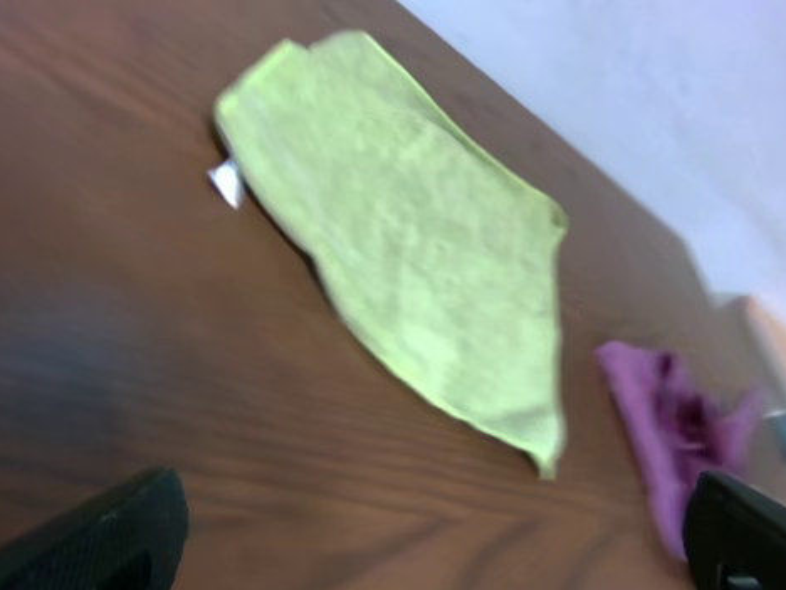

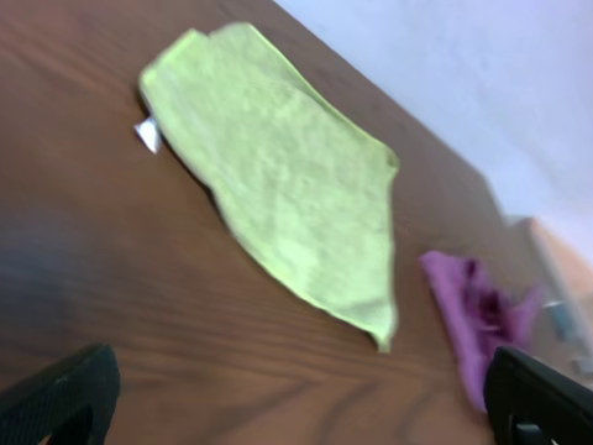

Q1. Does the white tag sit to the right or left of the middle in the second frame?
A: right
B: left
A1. B: left

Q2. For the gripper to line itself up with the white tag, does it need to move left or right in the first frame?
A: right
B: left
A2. B: left

